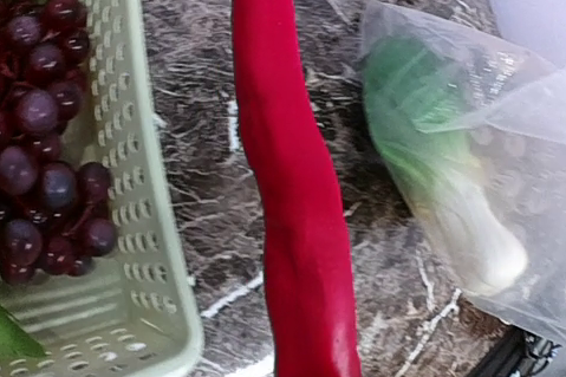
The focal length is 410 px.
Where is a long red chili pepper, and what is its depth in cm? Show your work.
Position in the image: (297, 196)
Edge pixels: (260, 191), (338, 181)
Size in the image = √((338 - 260)² + (191 - 181)²) = 79 px
True size ≈ 1.7 cm
Depth = focal length · true size / size in the image = 410 · 1.7 / 79 = 8.8 cm
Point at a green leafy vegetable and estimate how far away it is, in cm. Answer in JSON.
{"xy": [428, 137], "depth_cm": 27.9}
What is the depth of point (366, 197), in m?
0.371
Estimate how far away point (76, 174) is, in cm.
18.0
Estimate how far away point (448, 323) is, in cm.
43.3
